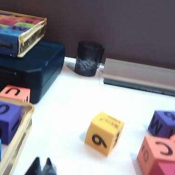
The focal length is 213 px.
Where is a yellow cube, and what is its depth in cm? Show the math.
Location: (103, 132)
Endpoints: (95, 149), (111, 116)
Size in the image = √((111 - 95)² + (149 - 116)²) = 37 px
Real size ≈ 6.7 cm
Depth = focal length × real size / size in the image = 213 × 6.7 / 37 = 38.6 cm
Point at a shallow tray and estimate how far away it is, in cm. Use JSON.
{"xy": [14, 147], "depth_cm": 30.6}
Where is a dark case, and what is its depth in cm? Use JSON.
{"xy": [19, 67], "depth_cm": 46.1}
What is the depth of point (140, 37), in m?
0.714
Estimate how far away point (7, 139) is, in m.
0.364
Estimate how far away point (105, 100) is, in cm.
57.2
